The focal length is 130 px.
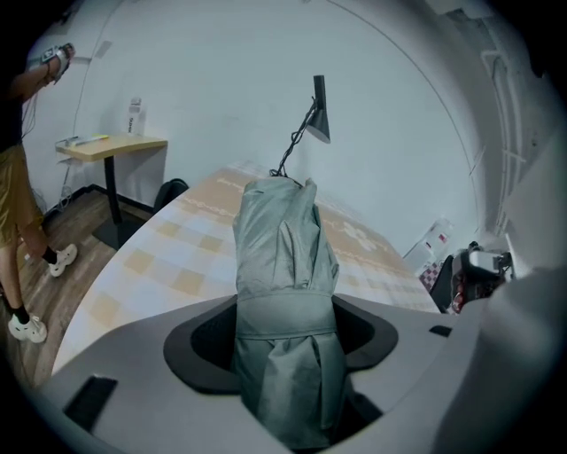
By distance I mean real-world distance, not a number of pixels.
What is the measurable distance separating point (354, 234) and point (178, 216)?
0.568 meters

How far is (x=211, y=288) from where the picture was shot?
5.56 inches

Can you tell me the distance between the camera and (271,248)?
9.7 cm

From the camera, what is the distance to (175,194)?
827 millimetres

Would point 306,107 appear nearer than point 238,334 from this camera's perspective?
No

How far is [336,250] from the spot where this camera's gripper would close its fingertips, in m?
0.265

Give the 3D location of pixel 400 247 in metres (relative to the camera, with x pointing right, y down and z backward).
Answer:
(1.529, 0.256, -1.404)

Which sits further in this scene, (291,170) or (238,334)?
(291,170)

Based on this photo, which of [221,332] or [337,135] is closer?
[221,332]

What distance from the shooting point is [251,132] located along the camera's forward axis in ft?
2.393

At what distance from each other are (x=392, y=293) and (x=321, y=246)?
371mm

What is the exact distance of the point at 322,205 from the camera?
63.1 centimetres

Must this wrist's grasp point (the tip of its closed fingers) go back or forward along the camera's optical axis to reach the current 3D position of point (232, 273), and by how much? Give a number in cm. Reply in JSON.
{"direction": "forward", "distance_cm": 6.0}

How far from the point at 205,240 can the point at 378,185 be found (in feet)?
4.117

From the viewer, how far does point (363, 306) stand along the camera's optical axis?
75 mm

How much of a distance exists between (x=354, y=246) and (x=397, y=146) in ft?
3.368

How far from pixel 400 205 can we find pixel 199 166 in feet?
5.860

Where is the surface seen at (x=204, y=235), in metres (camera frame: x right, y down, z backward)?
(-0.128, 0.012, -0.198)

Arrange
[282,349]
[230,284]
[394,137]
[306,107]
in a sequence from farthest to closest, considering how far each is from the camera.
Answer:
[394,137] → [306,107] → [230,284] → [282,349]

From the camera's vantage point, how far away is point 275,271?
91mm

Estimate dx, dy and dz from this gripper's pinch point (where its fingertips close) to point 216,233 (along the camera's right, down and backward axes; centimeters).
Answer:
(-12.1, -4.4, -10.3)

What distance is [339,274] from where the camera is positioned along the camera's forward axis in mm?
266

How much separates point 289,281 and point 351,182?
1076mm

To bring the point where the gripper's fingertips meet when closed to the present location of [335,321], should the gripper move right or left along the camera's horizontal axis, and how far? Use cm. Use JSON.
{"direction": "right", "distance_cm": 3.1}

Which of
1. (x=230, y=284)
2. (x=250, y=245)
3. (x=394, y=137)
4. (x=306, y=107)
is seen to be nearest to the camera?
(x=250, y=245)

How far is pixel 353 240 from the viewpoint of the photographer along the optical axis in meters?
0.447

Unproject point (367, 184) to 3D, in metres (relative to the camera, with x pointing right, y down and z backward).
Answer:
(0.680, -0.352, -0.954)
